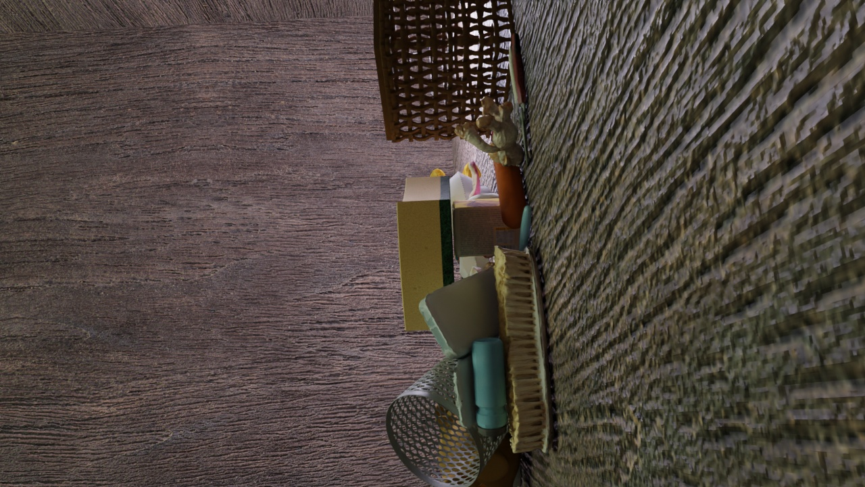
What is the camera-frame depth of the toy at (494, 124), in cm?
90.4
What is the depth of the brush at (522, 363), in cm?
81.2
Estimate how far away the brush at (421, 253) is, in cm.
99.3
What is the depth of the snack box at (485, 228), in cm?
99.8
